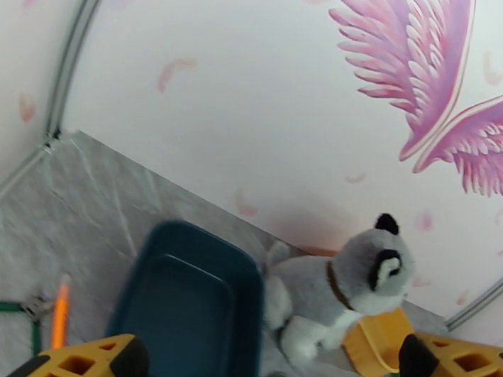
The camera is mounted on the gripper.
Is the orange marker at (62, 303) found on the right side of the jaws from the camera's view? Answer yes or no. no
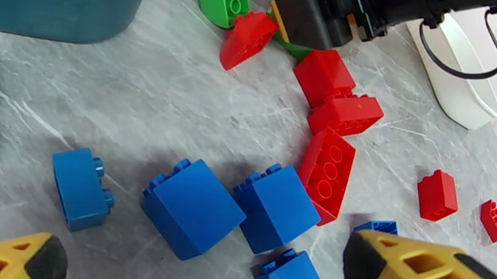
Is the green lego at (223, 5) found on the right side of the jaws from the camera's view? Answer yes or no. yes
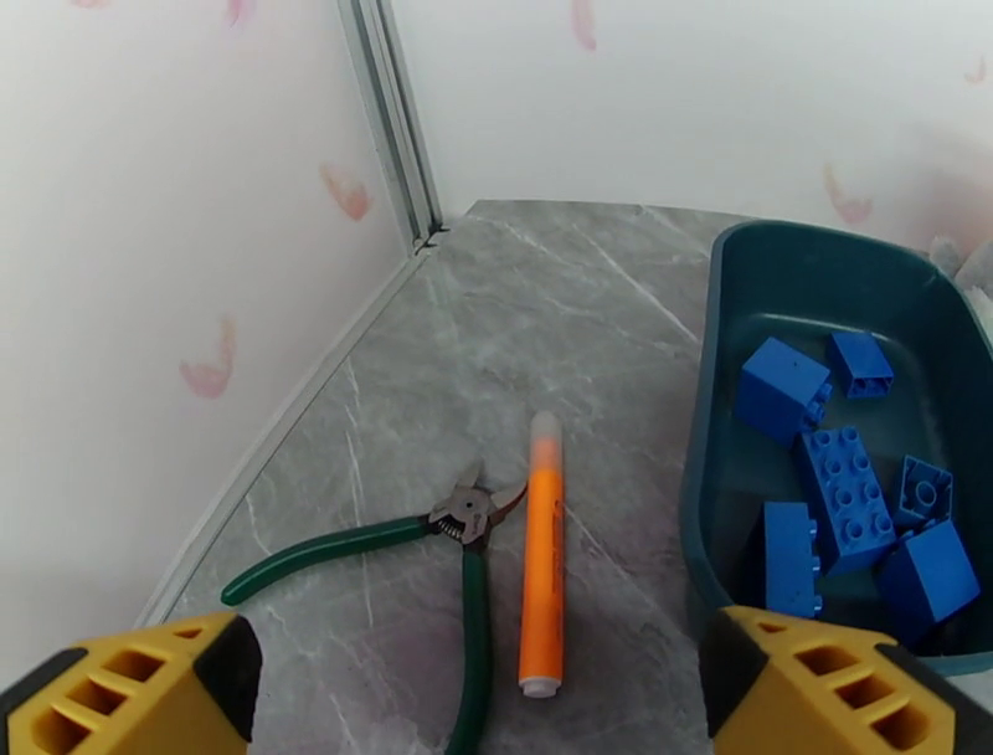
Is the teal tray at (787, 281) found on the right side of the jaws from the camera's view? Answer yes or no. yes
